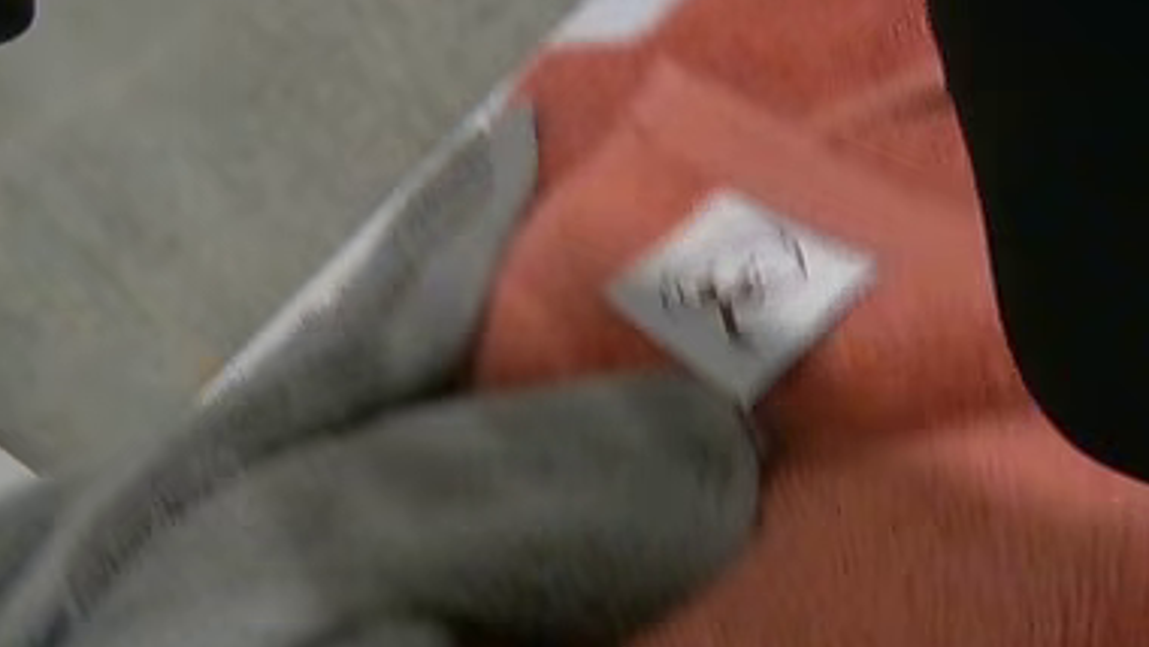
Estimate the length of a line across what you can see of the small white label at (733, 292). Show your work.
Physical size ≈ 3.4 cm
Edge pixels: (679, 359), (792, 221)
Size in pixels = sqrt((792 - 679)^2 + (359 - 221)^2) = 178 px
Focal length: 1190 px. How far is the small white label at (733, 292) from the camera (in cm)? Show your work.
Distance from the camera = focal length * physical size / size in pixels = 1190 * 3.4 / 178 = 22.7 cm
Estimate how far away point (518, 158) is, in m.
0.319
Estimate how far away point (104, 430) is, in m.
0.543
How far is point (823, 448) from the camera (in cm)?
18.8
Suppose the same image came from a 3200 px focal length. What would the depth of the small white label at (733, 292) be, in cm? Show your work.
Distance from the camera = focal length * physical size / size in pixels = 3200 * 3.4 / 178 = 61.1 cm
